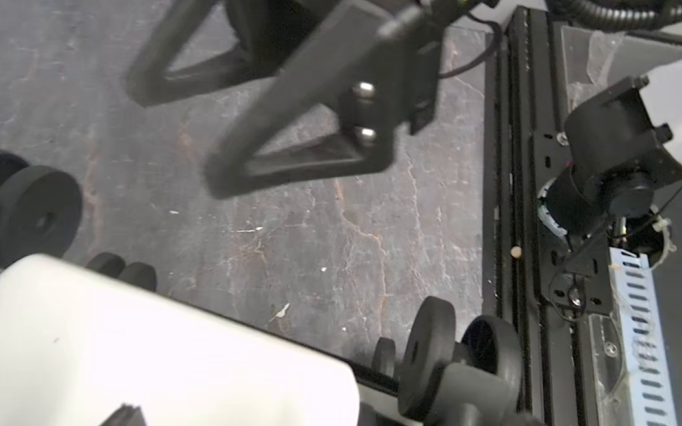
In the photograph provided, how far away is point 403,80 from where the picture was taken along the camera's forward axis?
6.16 inches

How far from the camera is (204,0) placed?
16.5 centimetres

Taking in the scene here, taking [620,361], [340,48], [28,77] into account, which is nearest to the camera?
[340,48]

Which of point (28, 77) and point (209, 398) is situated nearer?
point (209, 398)

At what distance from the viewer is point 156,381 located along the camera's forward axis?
0.17 m

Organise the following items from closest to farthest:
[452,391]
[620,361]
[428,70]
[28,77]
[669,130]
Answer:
[428,70] → [452,391] → [669,130] → [620,361] → [28,77]

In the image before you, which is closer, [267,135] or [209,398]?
[267,135]

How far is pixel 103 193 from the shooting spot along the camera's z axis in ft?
1.48

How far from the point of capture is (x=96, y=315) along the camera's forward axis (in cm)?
17.9

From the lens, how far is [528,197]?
1.579ft

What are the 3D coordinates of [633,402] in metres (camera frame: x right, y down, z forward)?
(0.265, 0.160, 0.404)

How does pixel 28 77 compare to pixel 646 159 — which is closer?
pixel 646 159

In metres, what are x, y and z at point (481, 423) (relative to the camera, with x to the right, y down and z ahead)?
(0.059, 0.083, 0.186)

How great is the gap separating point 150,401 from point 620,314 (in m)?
0.44

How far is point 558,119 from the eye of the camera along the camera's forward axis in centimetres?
53.3

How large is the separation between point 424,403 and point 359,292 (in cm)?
23.3

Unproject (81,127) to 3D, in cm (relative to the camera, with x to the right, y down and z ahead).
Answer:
(-29.7, -9.2, 48.3)

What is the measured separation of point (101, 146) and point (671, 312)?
62.2 centimetres

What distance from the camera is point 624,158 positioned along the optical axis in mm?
348

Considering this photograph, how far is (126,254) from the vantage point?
42.4cm

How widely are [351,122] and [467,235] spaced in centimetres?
33.3

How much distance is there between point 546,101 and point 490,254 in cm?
21.6

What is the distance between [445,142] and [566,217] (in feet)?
0.50
